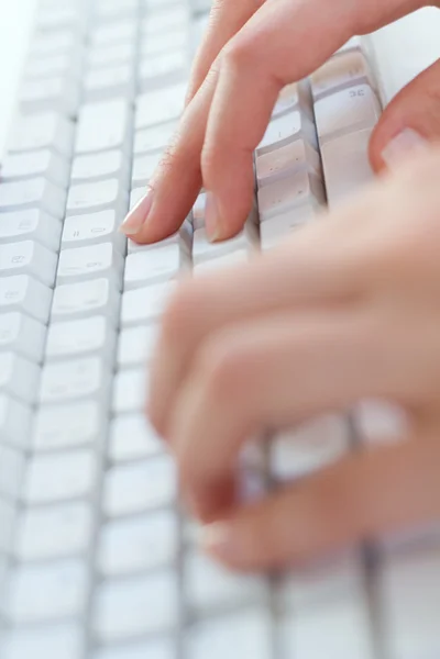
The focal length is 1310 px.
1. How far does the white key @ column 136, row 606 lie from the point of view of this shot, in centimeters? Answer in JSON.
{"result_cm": 26.2}
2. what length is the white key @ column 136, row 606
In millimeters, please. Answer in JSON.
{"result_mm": 18}
